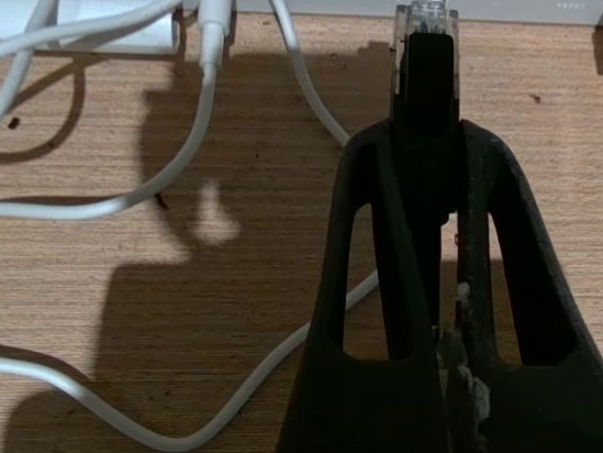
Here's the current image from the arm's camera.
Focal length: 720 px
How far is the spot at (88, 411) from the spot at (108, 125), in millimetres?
73 millimeters
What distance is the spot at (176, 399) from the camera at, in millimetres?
175 millimeters
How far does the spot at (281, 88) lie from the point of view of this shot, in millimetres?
198 millimeters
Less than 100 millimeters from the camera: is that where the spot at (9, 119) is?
no
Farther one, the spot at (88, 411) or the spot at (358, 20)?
the spot at (358, 20)
